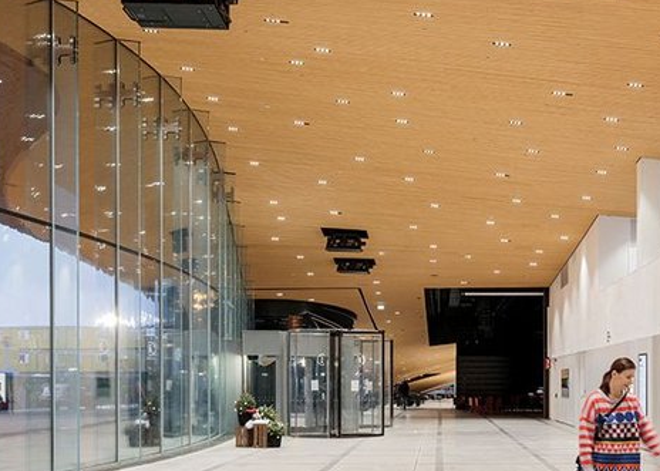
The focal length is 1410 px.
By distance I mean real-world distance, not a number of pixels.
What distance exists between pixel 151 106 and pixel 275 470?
259 inches

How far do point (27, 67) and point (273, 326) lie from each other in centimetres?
4346

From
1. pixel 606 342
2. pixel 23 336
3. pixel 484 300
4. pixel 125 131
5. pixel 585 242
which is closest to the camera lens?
pixel 23 336

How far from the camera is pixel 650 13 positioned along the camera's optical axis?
53.9 feet

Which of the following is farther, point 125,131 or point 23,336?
point 125,131

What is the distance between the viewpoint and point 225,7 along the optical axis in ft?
49.7

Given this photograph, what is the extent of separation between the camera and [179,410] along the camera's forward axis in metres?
26.5

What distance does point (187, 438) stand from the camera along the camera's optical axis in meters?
27.1

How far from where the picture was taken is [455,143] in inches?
1050

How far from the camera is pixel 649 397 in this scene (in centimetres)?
2731

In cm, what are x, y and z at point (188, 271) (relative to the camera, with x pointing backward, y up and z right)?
(-2772, -69, -276)

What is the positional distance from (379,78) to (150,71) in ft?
14.3

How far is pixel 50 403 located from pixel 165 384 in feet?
21.6

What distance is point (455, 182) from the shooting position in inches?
1252

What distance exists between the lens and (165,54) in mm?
22042

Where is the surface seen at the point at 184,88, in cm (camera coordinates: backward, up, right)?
(-2490, 258, -256)

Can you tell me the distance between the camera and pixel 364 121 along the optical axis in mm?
25400

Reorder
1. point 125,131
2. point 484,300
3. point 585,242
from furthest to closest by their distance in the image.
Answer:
point 484,300, point 585,242, point 125,131

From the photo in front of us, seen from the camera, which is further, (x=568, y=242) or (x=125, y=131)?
(x=568, y=242)

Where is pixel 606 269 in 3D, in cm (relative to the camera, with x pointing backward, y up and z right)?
(-3664, -90, 725)

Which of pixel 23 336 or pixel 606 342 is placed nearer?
pixel 23 336

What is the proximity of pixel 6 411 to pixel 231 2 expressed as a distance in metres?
5.68

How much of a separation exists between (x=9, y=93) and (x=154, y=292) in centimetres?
717
